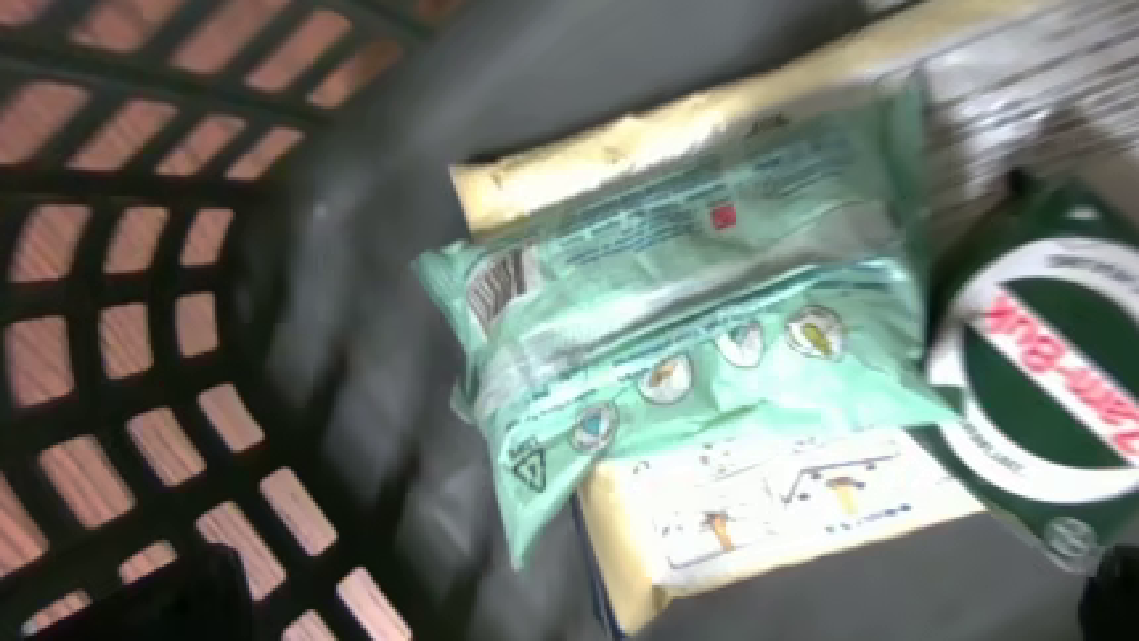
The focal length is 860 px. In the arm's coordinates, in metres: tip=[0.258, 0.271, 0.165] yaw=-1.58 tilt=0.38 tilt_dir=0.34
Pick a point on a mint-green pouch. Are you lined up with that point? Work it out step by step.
Mint-green pouch: pixel (690, 313)
Where the gripper would land: (709, 415)
Gap right in the image ≈ -0.004 m
Gap up in the image ≈ 0.022 m
Image right, in the arm's axes = (cos(yaw), sin(yaw)) = (cos(-1.58), sin(-1.58)) = (-0.009, -1.000)
Image up, in the arm's axes = (-sin(yaw), cos(yaw)) = (1.000, -0.009)
Move = gap right * image right + gap up * image up = -0.004 * (-0.009, -1.000) + 0.022 * (1.000, -0.009) = (0.022, 0.004) m
Goal = tip + move = (0.258, 0.271) + (0.022, 0.004) = (0.280, 0.275) m
Distance to move = sqrt(0.022^2 + 0.004^2) = 0.022 m
Lined up (within 0.02 m)? 0.022 >= 0.02, so no
